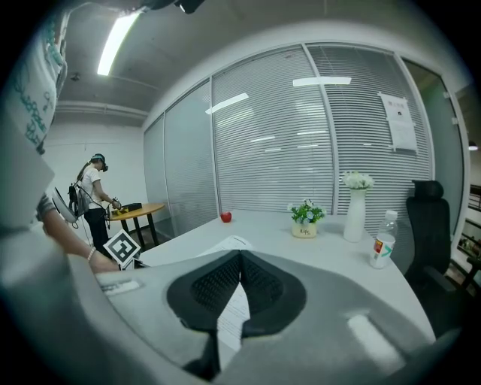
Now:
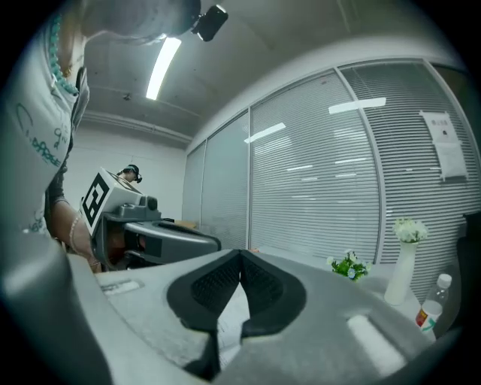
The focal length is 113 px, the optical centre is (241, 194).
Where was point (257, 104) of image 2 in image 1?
[219, 74]
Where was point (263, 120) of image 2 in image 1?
[226, 90]
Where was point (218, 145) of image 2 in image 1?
[178, 118]
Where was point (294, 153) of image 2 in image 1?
[258, 123]
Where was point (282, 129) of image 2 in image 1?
[246, 100]
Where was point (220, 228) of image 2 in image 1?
[190, 205]
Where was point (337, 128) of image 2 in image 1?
[300, 101]
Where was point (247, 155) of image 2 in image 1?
[209, 126]
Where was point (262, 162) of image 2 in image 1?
[225, 132]
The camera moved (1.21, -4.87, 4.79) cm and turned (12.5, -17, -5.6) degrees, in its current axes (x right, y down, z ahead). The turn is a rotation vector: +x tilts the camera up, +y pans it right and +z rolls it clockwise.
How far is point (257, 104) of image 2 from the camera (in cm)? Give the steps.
Match in image 1: (219, 74)
Lens distortion: too large to triangulate
Depth ~ 127.1 cm
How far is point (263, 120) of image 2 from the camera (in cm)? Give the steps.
Match in image 1: (226, 90)
Lens distortion: too large to triangulate
Depth ~ 118.6 cm
